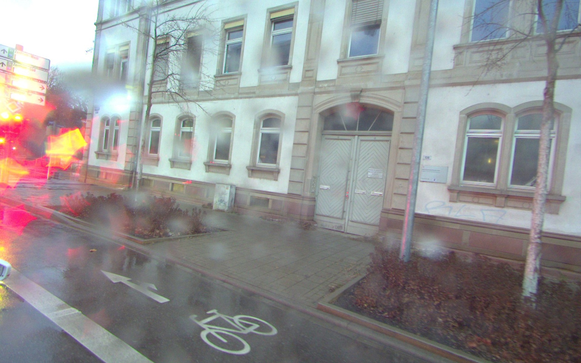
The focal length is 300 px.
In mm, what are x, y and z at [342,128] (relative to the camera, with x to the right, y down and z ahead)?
(1715, -2001, 10167)

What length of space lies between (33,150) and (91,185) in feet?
194

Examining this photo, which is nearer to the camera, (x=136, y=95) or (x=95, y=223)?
(x=95, y=223)

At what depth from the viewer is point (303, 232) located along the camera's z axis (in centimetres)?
928

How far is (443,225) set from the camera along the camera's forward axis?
26.2ft

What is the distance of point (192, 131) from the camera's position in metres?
13.7

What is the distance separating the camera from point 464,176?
7.99 m

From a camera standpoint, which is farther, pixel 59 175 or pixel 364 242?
pixel 59 175

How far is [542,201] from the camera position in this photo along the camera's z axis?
6.95 metres

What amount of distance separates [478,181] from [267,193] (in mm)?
6633

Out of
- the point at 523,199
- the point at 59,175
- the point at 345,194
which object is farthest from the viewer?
the point at 59,175

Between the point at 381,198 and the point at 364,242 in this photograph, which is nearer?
the point at 364,242

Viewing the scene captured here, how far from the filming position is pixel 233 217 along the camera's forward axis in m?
10.8

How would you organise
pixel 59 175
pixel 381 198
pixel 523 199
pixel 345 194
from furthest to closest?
pixel 59 175 > pixel 345 194 > pixel 381 198 > pixel 523 199

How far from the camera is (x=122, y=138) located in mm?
16130

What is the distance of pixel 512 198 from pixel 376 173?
11.6 feet

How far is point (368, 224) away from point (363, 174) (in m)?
1.57

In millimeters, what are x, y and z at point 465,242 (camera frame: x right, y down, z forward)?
(4494, 1320, 7719)

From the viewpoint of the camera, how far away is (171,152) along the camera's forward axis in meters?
14.2

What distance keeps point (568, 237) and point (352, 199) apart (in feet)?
17.4

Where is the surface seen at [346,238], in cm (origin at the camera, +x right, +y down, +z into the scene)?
(161, 140, 883)

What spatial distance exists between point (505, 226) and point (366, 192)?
12.3 ft

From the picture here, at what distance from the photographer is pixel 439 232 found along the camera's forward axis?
8015mm
